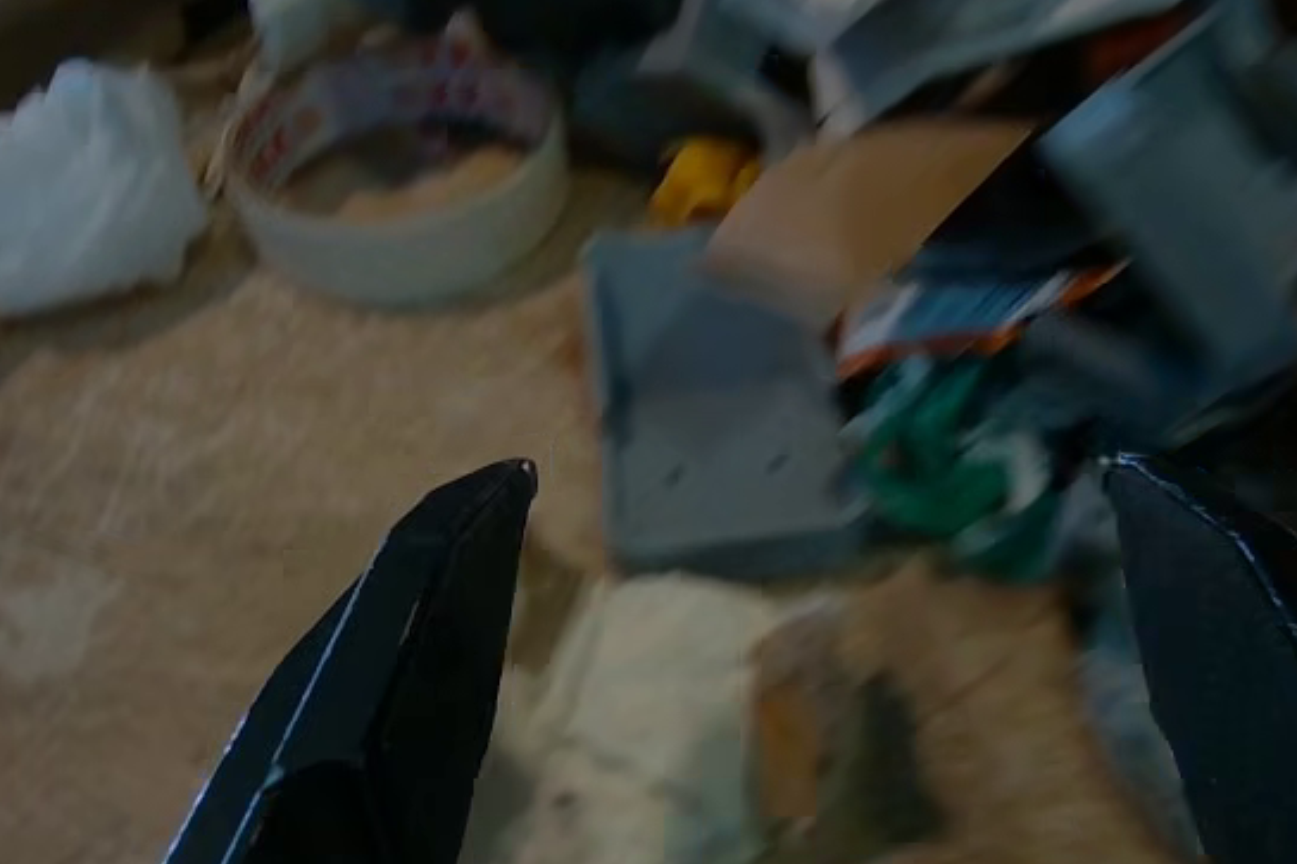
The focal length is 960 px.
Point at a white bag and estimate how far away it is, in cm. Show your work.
Pixel: (91, 210)
Opposite edges: (52, 83), (100, 294)
Size in pixels = √((100 − 52)² + (294 − 83)²) = 216 px
Actual size ≈ 4.9 cm
Distance from the camera = focal length × actual size ÷ size in pixels = 960 × 4.9 ÷ 216 = 21.8 cm
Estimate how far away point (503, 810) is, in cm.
12.5
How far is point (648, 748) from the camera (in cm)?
12.6
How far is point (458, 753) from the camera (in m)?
0.081
